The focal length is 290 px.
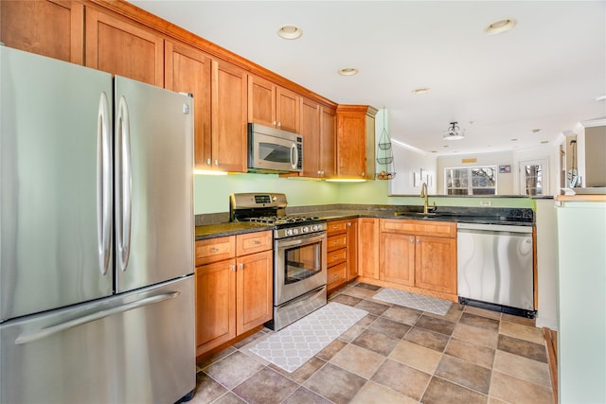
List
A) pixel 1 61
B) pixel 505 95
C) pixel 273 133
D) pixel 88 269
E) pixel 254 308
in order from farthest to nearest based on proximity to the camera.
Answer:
pixel 505 95 > pixel 273 133 > pixel 254 308 > pixel 88 269 > pixel 1 61

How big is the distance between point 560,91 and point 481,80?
3.96 feet

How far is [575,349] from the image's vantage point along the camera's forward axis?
138 cm

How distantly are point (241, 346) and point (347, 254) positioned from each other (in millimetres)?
1802

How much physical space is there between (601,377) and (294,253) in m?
2.07

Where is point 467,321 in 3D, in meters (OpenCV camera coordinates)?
(1.57, 1.14, 2.77)

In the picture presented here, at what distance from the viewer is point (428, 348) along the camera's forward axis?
7.49ft

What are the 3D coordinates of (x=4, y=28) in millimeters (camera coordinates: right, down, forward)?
(-1476, -856, 1434)

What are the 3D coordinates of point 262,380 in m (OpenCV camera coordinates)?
(-0.26, 1.18, 1.91)

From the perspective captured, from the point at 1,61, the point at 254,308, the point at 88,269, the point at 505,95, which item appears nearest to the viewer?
the point at 1,61

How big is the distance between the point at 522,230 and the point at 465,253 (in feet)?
1.85

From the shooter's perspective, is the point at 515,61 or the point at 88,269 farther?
the point at 515,61

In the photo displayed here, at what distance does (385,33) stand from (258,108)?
1295 millimetres

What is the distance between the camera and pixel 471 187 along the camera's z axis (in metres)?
9.82

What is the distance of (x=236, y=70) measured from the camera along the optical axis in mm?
2596

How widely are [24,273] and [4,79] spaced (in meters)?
0.73

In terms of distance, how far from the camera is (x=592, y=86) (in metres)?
3.28

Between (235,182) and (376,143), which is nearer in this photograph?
(235,182)

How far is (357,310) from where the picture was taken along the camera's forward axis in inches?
118

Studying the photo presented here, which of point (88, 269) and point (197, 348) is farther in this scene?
point (197, 348)

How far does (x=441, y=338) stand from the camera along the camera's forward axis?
2.45m

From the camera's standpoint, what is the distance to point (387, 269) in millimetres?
3674

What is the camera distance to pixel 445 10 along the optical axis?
188 centimetres
